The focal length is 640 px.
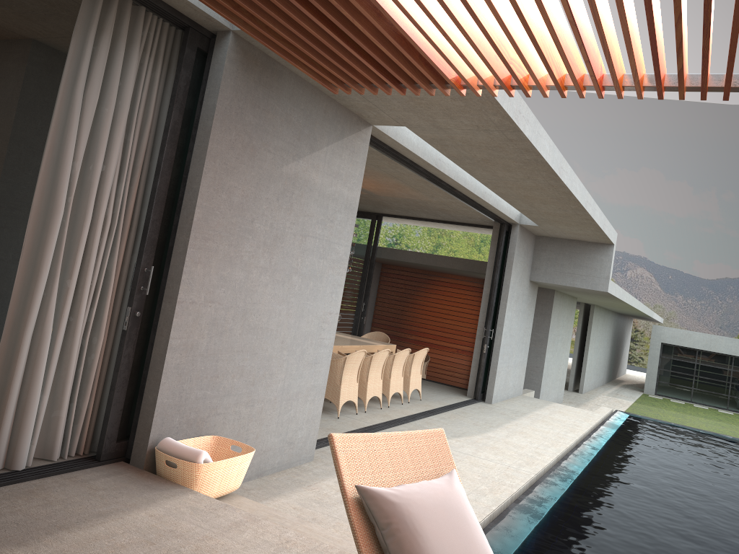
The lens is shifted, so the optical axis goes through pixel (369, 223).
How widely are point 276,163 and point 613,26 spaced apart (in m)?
2.69

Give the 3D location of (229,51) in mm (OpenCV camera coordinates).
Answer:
(-961, -1183, 4388)

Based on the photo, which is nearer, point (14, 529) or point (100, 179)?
point (14, 529)

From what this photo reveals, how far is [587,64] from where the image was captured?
342cm

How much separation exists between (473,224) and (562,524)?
308 inches

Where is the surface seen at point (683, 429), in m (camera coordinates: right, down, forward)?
(6.10, 4.01, 12.42)

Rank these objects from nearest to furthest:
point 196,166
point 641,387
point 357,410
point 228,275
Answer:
point 196,166
point 228,275
point 357,410
point 641,387

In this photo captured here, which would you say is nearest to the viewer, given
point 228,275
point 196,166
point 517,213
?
point 196,166

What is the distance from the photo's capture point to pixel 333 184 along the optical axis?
5.77m

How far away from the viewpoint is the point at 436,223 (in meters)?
14.0

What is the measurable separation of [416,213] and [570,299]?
6.75 metres

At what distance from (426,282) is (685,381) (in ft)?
47.4

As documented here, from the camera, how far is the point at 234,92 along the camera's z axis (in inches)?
176

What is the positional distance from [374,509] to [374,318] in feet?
50.4

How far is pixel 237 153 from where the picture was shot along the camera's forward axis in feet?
15.0

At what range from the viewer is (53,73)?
5587 mm

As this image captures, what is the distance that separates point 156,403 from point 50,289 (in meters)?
1.00

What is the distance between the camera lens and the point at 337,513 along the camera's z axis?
4767 mm

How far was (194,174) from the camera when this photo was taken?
4316mm

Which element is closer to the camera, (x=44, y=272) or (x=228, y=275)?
(x=44, y=272)

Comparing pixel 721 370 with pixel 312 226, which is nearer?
pixel 312 226

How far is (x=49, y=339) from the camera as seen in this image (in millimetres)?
3784

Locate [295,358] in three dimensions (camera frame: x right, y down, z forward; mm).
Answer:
(-642, 1176, 5539)
